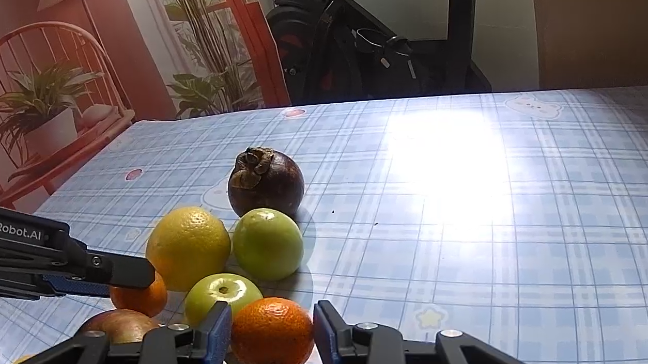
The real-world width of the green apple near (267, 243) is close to 4.5 centimetres.
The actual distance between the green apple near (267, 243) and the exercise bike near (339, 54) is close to 102.3 centimetres.
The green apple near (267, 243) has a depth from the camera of 24.1 centimetres.
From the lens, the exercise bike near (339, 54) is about 110.0 centimetres away.
